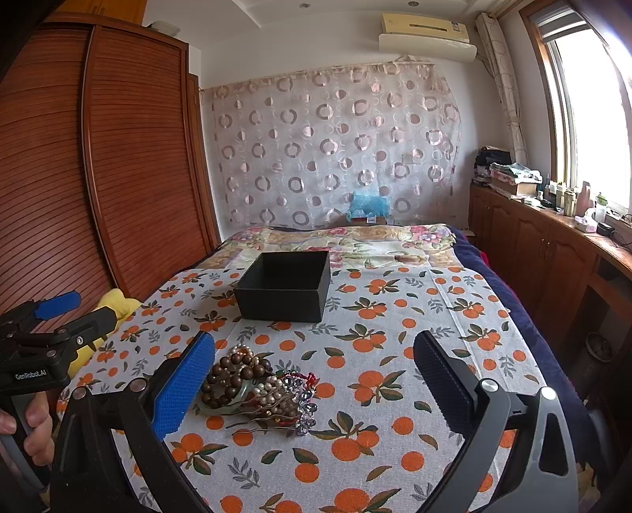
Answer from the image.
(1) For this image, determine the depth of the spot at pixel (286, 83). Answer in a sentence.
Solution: The camera sees the spot at pixel (286, 83) at a depth of 5.6 feet.
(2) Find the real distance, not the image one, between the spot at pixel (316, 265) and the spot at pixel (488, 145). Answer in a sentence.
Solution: The segment joining the spot at pixel (316, 265) and the spot at pixel (488, 145) has a length of 7.5 feet.
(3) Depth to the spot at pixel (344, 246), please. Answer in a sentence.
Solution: The spot at pixel (344, 246) is at a depth of 4.4 feet.
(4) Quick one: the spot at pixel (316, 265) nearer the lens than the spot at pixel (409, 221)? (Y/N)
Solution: Y
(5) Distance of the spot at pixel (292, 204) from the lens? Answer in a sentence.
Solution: From the look of it, the spot at pixel (292, 204) is 7.3 feet from the camera.
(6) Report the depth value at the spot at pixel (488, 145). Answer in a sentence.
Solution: The range from the camera to the spot at pixel (488, 145) is 5.3 feet.
